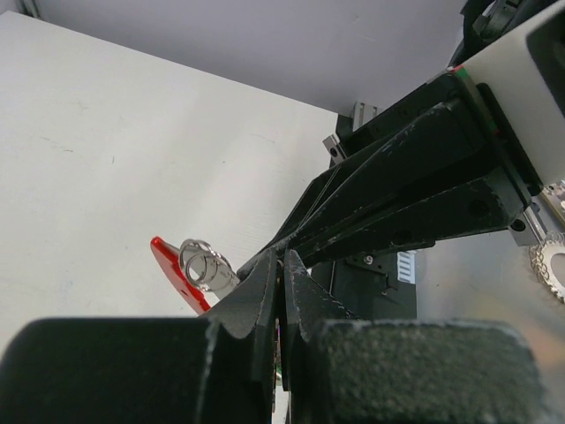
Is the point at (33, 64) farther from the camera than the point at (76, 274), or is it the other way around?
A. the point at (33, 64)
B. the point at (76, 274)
A.
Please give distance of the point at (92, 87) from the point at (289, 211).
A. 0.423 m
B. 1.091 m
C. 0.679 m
A.
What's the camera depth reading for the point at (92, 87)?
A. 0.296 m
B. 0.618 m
B.
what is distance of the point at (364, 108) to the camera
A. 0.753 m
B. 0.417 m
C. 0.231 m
A.
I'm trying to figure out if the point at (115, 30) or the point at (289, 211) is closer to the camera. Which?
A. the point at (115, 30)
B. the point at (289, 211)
B.
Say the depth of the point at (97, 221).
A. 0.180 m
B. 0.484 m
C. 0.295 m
B.
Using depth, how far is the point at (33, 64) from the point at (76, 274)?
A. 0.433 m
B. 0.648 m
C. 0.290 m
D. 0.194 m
A.
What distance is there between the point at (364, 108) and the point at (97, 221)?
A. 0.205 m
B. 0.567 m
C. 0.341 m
B.
